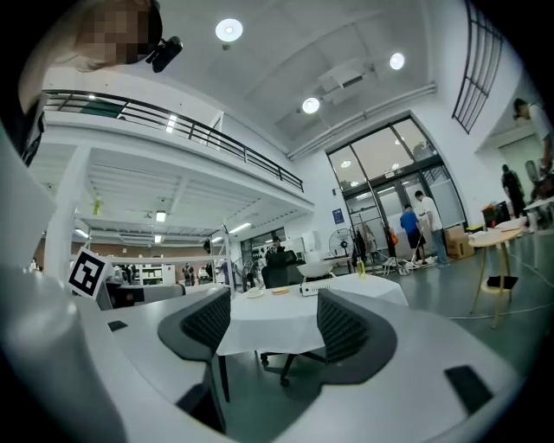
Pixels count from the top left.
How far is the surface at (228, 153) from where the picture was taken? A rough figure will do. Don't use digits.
two hundred forty-eight centimetres

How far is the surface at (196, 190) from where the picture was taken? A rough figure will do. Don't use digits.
two hundred forty-one centimetres

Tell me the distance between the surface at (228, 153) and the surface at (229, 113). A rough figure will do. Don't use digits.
one hundred fifty-seven centimetres

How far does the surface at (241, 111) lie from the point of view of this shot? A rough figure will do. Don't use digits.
two hundred ninety-eight centimetres

